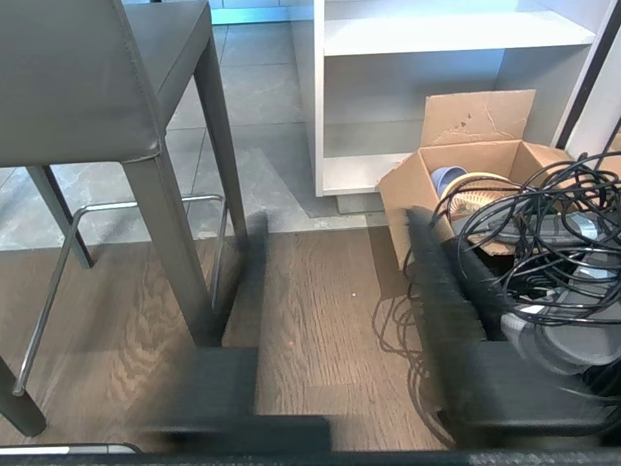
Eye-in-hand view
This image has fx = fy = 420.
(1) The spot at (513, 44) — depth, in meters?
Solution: Looks like 0.82 m.
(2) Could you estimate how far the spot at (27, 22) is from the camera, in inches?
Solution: That's 12 in.
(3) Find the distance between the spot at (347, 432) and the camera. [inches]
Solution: Around 28 in.
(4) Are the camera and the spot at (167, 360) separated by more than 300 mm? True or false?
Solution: true
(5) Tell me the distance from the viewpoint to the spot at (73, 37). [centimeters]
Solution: 31 cm, roughly.
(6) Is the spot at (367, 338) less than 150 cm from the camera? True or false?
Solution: true
